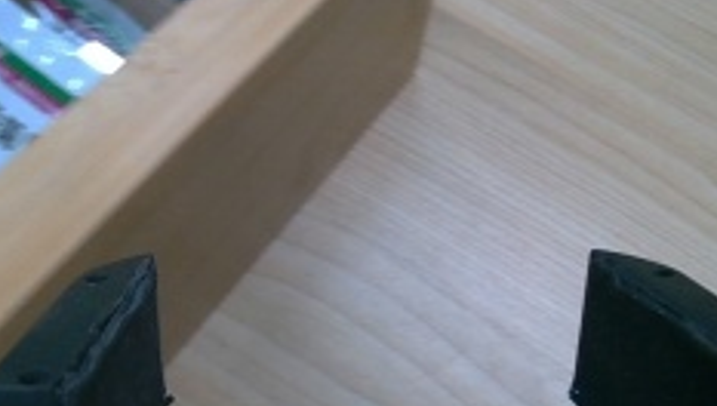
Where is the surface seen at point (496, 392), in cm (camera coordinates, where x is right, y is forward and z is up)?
(4.2, 20.1, -5.7)

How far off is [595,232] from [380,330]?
0.271 ft

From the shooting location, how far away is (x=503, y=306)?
8.47 inches

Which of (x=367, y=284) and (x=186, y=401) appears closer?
(x=186, y=401)

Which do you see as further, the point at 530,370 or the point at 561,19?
the point at 561,19

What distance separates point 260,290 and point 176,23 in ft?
0.30

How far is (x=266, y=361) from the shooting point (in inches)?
7.84

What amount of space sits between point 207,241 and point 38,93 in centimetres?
5.4

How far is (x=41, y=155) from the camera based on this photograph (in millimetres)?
128

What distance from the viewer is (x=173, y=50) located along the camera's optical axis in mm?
143

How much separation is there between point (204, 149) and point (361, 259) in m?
0.09

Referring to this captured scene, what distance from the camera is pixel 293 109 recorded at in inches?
6.91

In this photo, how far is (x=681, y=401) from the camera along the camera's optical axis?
0.07 m

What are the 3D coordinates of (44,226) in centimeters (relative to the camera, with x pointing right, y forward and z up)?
(-5.8, 12.0, -0.4)

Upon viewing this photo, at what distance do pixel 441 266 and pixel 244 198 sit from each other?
74mm

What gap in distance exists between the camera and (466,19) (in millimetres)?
273

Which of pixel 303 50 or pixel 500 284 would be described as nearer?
pixel 303 50

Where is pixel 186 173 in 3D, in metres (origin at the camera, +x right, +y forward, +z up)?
(-0.037, 0.141, 0.006)

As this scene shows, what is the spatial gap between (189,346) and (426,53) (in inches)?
5.61

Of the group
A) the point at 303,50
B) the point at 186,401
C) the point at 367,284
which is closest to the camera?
the point at 303,50

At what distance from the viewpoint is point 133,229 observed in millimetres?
134

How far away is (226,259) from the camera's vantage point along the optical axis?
191 millimetres

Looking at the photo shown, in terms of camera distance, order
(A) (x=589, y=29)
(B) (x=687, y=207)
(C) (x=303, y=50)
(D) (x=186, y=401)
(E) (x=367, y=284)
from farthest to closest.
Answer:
1. (A) (x=589, y=29)
2. (B) (x=687, y=207)
3. (E) (x=367, y=284)
4. (D) (x=186, y=401)
5. (C) (x=303, y=50)
